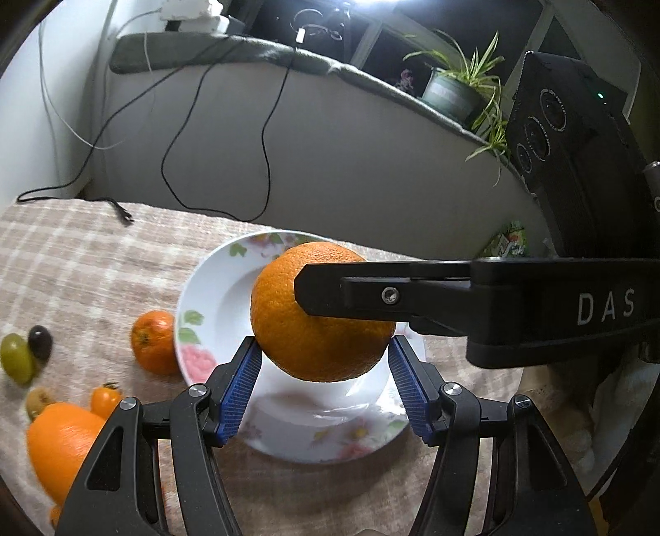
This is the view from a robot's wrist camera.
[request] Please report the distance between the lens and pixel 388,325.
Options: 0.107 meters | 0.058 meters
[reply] 0.107 meters
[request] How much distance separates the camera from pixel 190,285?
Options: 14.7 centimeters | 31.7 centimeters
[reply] 14.7 centimeters
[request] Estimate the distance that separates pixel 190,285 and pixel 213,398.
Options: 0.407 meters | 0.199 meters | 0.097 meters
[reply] 0.097 meters
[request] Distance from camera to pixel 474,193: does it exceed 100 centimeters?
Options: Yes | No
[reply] No
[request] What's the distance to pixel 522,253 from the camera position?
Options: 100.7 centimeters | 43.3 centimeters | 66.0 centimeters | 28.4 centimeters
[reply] 66.0 centimeters
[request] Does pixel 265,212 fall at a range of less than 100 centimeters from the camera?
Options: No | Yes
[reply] Yes
